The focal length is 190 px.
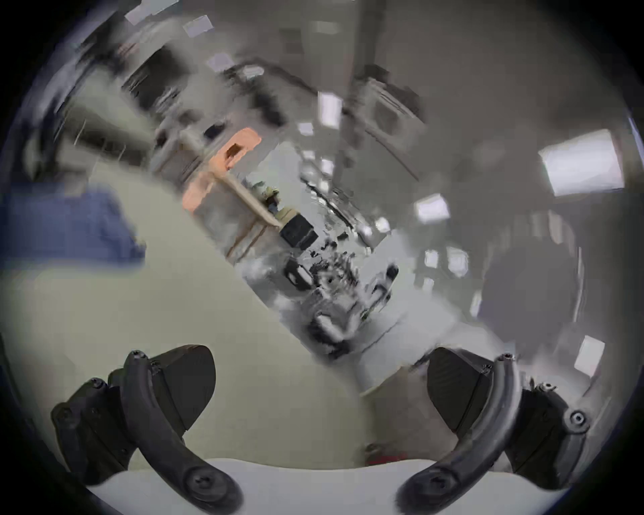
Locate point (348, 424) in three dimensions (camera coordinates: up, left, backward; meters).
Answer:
(-0.830, -0.130, -0.700)

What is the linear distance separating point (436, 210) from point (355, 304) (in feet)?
9.763

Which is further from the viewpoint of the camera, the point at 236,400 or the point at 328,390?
the point at 328,390

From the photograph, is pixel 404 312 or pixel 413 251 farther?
pixel 413 251

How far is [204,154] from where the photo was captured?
5.437 ft

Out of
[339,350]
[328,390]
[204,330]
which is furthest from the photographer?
[339,350]

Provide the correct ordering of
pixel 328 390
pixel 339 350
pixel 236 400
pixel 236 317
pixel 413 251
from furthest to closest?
1. pixel 413 251
2. pixel 339 350
3. pixel 328 390
4. pixel 236 317
5. pixel 236 400

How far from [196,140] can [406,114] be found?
2972 mm

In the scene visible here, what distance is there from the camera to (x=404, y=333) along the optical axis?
2.873 meters

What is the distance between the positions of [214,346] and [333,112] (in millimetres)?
4861

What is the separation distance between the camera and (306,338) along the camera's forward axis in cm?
243.1

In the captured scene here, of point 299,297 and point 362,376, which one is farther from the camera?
point 299,297

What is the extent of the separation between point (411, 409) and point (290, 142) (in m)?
8.010

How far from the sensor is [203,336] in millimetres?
478

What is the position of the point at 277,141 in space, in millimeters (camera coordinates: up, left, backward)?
(4404, 1703, -6223)

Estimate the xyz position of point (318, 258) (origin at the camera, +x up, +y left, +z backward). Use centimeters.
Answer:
(-0.9, 8.5, -395.2)

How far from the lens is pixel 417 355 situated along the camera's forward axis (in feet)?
7.450

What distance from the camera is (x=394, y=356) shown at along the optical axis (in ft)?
8.402

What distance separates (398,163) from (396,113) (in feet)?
12.635

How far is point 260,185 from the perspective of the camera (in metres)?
6.165

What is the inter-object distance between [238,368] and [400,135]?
3.675 m

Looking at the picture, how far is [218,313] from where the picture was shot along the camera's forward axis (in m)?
0.632

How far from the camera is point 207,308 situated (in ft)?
1.924
